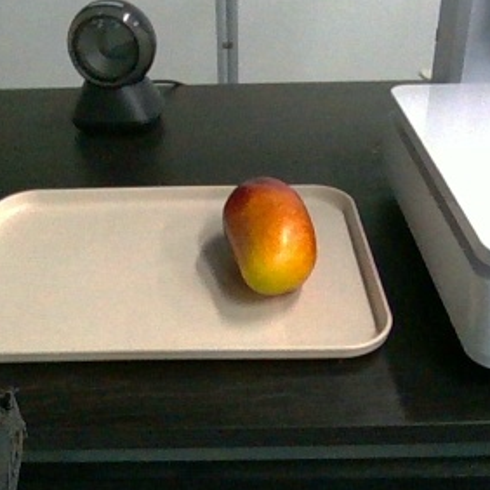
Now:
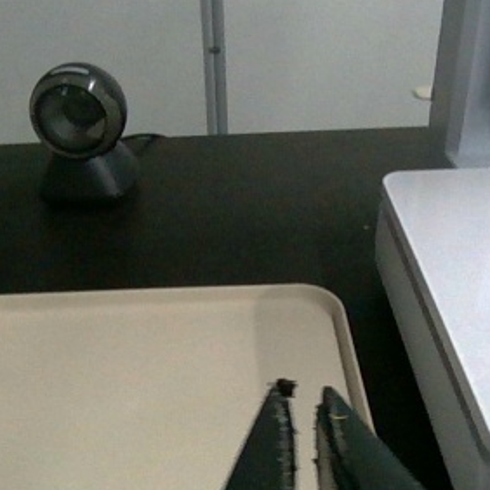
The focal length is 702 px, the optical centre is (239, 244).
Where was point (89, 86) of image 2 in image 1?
[124, 17]
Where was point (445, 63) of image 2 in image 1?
[449, 1]
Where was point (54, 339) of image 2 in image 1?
[91, 225]
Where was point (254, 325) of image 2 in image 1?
hidden
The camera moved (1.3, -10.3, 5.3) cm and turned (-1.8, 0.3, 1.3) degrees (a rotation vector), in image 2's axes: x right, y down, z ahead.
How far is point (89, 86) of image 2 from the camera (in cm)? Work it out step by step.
Same point in image 1: (124, 17)
Lens distortion: small
Corrected for the turn = (124, 17) rotated by (1.8, -0.3, -1.3) degrees = (114, -5)
Parallax in y = -5 − 86 = -91 px
Pixels from centre = -5 − 244 = -249 px
Depth = (focal length × move down − pixels from centre × move ahead) ÷ parallax = (702 × (-10.3) − (-249) × 5.3) ÷ (-91) = (-7230.6 − (-1319.7)) ÷ (-91) = -5910.9 ÷ (-91) = 65.0 cm
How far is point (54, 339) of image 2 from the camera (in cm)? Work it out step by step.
Same point in image 1: (91, 225)
Lens distortion: small
Corrected for the turn = (91, 225) rotated by (1.8, -0.3, -1.3) degrees = (86, 206)
Parallax in y = 206 − 339 = -133 px
Pixels from centre = 206 − 244 = -38 px
Depth = (focal length × move down − pixels from centre × move ahead) ÷ parallax = (702 × (-10.3) − (-38) × 5.3) ÷ (-133) = (-7230.6 − (-201.4)) ÷ (-133) = -7029.2 ÷ (-133) = 52.9 cm
